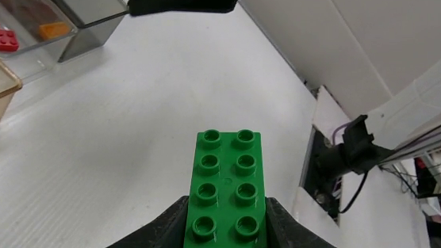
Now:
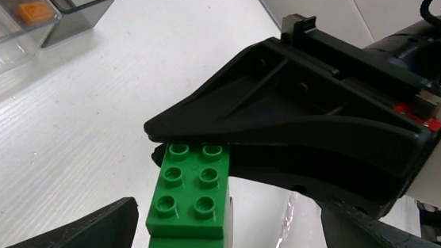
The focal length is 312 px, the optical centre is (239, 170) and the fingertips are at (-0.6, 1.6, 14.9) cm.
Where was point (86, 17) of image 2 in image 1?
[96, 36]
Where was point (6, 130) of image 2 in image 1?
[28, 134]
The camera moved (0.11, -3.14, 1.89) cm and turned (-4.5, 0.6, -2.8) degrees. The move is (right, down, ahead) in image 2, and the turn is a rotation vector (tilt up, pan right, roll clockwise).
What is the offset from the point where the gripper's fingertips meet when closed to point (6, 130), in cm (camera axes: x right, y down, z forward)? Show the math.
Same point in image 1: (28, 134)
Lens distortion: small
Corrected for the turn = (28, 134) rotated by (4.5, -0.6, 2.8) degrees = (23, 98)
Parallax in y = 98 - 130 = -32 px
Pixels from centre = 98 - 170 = -72 px
Depth = (focal length * move down - pixels from centre * move ahead) / parallax = (312 * (-3.14) - (-72) * 1.89) / (-32) = (-979.68 - (-136.08)) / (-32) = -843.6 / (-32) = 26.4 cm
Right of the camera ~ -20.0 cm
Down from the camera ~ -3.4 cm
From the fingertips = (right, down, depth) - fingertips = (-20.0, -3.4, 26.4) - (-0.6, 1.6, 14.9) = (-19.4, -5.0, 11.5) cm
Between the fingers? no
